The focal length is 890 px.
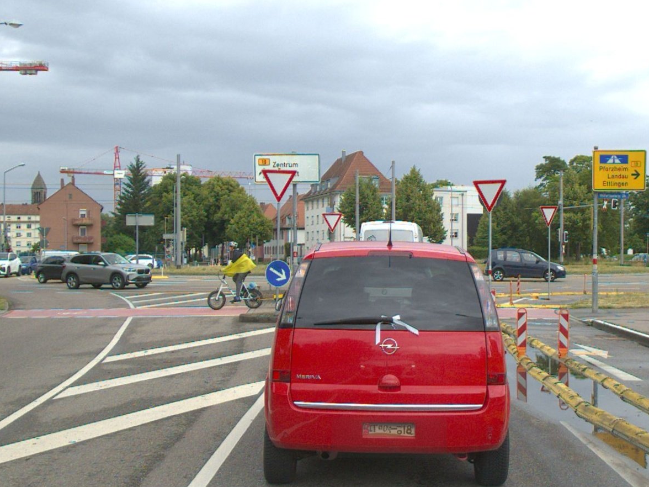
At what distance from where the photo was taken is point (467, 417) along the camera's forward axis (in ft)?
18.0

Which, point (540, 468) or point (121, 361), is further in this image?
point (121, 361)

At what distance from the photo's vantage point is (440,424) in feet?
18.0

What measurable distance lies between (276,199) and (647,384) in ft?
36.6

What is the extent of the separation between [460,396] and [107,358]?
967 cm

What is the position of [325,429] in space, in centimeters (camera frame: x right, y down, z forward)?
(1, 110, 554)

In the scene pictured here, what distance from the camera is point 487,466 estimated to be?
18.8ft

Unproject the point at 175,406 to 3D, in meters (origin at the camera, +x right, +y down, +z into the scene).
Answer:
(-1.51, 1.59, 9.26)

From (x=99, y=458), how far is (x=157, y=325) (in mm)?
13893

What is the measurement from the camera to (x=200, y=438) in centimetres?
760

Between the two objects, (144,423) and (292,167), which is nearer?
(144,423)

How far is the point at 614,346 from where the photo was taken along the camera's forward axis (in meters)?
15.5

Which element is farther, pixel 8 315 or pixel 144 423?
pixel 8 315

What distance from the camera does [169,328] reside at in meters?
19.8

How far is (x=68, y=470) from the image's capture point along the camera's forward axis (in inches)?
263

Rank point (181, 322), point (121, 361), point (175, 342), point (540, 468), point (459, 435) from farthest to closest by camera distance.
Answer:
point (181, 322), point (175, 342), point (121, 361), point (540, 468), point (459, 435)

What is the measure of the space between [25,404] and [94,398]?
0.70 metres

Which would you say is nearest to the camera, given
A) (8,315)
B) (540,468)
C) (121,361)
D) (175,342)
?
(540,468)

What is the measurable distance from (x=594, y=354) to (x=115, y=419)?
8.39 meters

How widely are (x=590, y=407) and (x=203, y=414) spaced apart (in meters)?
3.83

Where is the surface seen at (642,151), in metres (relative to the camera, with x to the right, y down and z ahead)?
(8.92, -2.48, 24.39)

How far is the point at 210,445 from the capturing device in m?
7.24

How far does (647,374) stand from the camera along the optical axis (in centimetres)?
1174
